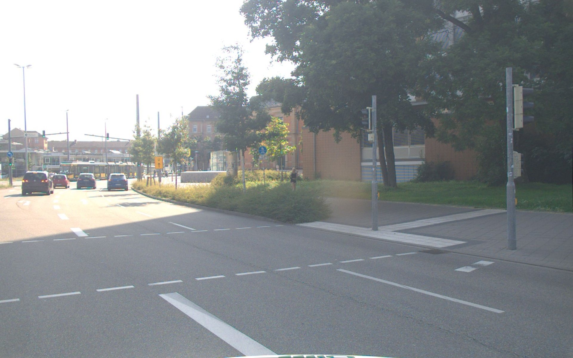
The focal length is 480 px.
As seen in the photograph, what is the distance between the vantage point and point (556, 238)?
10.5 m

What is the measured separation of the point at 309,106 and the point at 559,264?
20.1 meters

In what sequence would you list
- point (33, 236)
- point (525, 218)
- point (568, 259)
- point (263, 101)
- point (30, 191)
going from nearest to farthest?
point (568, 259) → point (33, 236) → point (525, 218) → point (263, 101) → point (30, 191)

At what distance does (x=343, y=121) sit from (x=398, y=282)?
18883 millimetres

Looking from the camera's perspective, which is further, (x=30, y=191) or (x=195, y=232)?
(x=30, y=191)

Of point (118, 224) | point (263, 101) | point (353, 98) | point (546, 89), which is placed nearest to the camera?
point (118, 224)

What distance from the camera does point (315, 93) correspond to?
23.6 metres

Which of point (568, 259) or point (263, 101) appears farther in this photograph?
point (263, 101)

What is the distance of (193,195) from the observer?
24389 millimetres

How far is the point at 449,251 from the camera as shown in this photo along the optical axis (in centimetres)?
987

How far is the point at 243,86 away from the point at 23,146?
44743 mm

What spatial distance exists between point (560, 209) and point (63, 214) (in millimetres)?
17959

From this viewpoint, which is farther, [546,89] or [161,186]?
[161,186]

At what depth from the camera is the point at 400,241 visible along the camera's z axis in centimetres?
1113

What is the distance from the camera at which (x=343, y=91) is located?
2187 centimetres

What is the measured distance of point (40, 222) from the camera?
1614 cm

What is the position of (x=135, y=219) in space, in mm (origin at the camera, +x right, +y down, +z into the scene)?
(-5661, 1486, 17467)

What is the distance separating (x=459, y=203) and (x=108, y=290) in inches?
563

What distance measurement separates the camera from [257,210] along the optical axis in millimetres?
17543

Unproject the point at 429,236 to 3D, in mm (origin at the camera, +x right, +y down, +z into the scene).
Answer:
(3365, 1396, 11779)

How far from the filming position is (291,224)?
597 inches

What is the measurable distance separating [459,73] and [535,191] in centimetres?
587

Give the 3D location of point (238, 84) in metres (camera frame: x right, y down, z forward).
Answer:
(-2.28, -3.72, 20.61)
